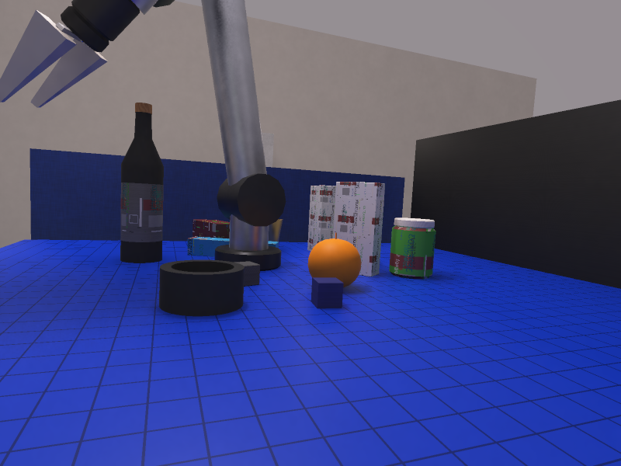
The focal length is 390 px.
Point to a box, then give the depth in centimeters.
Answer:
(361, 220), 73.3 centimeters

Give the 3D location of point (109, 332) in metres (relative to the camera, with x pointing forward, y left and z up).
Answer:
(0.382, 0.194, -0.097)

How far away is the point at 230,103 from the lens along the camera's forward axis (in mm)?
700

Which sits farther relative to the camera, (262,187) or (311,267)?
(262,187)

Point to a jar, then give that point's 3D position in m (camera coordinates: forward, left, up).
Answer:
(412, 248), at (0.721, -0.187, -0.028)

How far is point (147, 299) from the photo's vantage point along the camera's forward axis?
1.655ft

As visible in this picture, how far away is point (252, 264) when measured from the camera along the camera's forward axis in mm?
610

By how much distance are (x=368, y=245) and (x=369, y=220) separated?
4.6 centimetres

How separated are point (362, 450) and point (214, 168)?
3.568 feet

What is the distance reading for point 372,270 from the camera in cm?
72.9

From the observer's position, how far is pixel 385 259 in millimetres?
954

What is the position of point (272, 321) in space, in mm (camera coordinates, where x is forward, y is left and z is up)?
(443, 43, -99)

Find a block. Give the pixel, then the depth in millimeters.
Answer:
(327,293), 503 millimeters

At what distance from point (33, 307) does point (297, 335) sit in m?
0.304

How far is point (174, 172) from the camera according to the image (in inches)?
46.12

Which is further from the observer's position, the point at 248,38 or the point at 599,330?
the point at 248,38

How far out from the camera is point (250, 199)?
0.712 metres

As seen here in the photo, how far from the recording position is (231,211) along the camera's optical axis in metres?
0.739

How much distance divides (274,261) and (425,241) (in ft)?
0.927

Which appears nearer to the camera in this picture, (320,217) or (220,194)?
(220,194)

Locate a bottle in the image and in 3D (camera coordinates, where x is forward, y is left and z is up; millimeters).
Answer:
(142, 194), at (736, 313, 72)
